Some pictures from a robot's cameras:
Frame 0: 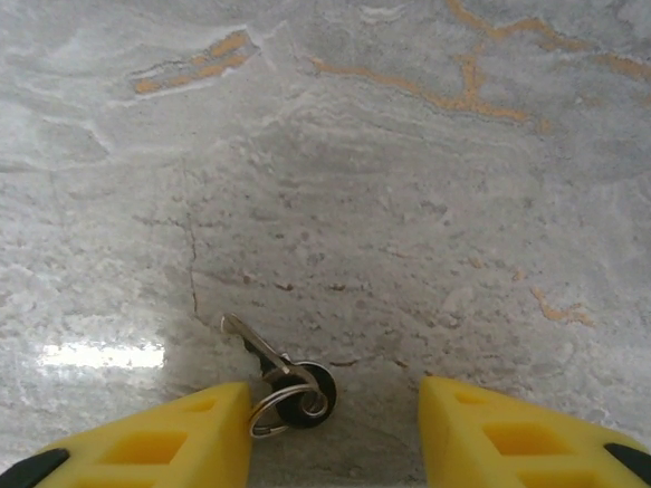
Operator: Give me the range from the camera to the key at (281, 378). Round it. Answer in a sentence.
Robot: I'd say 9 centimetres.
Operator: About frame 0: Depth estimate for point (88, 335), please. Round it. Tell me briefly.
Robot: Depth: 9 centimetres.
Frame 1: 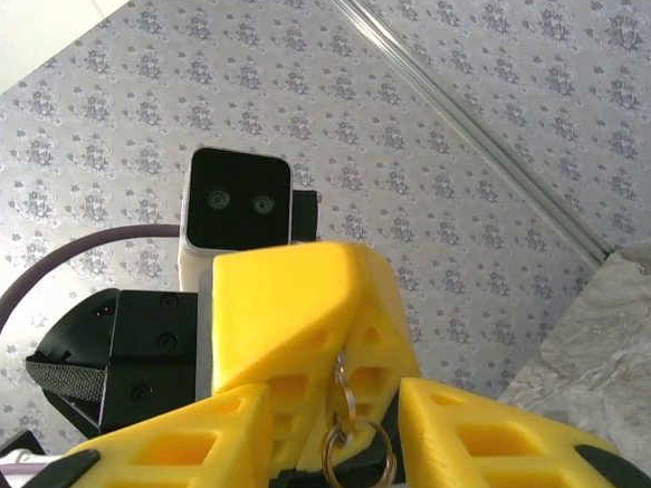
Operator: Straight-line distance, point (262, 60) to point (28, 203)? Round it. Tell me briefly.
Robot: approx 47 centimetres
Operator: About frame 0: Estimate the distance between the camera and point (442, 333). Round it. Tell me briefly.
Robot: Around 9 centimetres.
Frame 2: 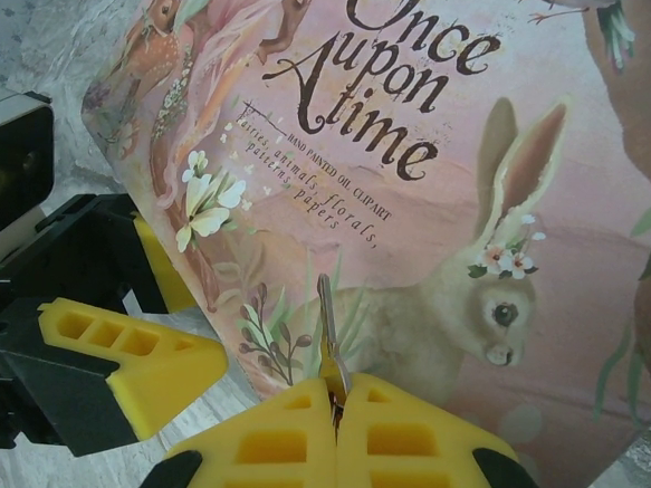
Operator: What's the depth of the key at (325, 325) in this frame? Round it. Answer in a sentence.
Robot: It's 10 centimetres away.
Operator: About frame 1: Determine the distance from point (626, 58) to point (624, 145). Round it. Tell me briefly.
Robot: approx 14 centimetres
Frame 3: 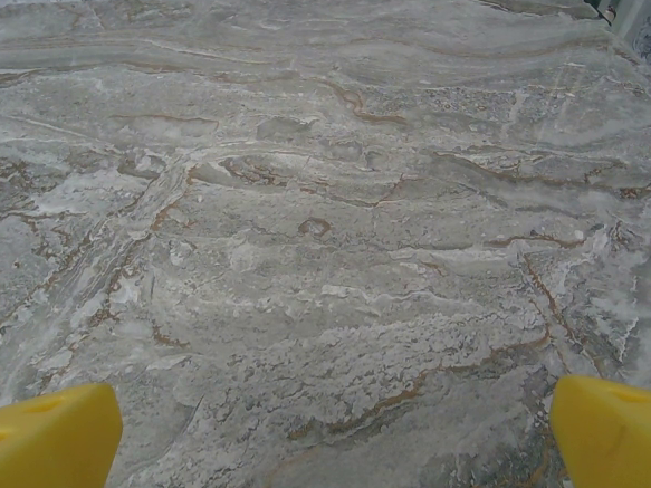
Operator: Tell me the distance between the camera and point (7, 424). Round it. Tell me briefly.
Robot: 7 centimetres from the camera.
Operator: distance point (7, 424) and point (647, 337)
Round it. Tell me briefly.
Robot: Looks like 21 centimetres.
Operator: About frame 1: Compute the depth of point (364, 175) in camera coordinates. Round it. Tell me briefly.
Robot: 79 centimetres or so.
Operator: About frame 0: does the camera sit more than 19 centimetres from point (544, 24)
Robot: No.
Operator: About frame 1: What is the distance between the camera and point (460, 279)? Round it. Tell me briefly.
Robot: Looks like 78 centimetres.
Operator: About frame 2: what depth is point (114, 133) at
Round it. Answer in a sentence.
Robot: That's 19 centimetres.
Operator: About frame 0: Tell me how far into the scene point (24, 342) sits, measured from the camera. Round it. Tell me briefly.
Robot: About 9 centimetres.
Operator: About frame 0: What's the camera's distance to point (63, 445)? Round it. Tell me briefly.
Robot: 7 centimetres.
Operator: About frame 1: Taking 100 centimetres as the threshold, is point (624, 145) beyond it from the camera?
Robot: No.
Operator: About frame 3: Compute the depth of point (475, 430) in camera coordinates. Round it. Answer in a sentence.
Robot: It's roughly 15 centimetres from the lens.
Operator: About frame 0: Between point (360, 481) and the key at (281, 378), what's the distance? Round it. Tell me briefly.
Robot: Somewhere around 3 centimetres.
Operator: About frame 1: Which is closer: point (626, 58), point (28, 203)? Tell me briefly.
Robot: Should be point (626, 58).
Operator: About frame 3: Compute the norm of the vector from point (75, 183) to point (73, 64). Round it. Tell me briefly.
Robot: About 13 centimetres, straight-line.
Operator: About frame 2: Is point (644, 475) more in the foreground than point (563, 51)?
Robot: No.
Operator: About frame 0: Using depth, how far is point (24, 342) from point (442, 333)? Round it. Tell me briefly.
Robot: Approximately 9 centimetres.
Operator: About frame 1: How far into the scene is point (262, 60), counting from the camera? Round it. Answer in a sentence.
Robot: It's about 80 centimetres away.
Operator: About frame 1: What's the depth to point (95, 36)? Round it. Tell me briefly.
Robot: Roughly 76 centimetres from the viewpoint.
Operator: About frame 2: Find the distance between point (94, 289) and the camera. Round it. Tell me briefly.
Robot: Maybe 20 centimetres.
